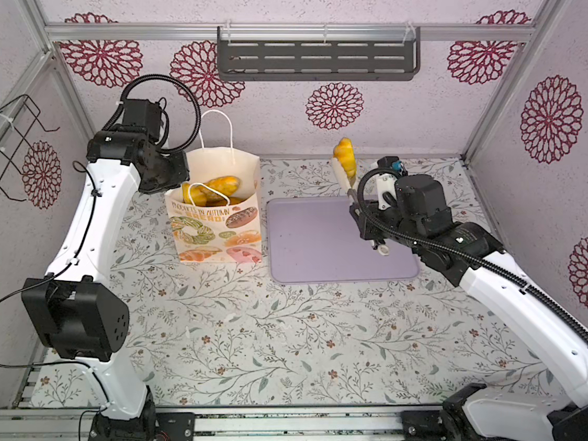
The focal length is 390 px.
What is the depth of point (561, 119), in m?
0.903
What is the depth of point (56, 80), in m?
1.019
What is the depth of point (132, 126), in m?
0.631
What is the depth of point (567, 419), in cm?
43.4
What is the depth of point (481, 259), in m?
0.509
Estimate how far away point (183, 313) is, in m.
0.917
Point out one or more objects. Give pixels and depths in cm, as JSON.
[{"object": "printed paper bakery bag", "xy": [203, 232], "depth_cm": 87.1}, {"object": "orange fake croissant", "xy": [227, 183], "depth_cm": 92.3}]
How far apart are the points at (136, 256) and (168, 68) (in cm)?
50.6
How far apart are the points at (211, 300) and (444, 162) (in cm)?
83.4
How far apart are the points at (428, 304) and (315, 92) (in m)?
0.635
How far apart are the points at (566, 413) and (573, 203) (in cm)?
57.4
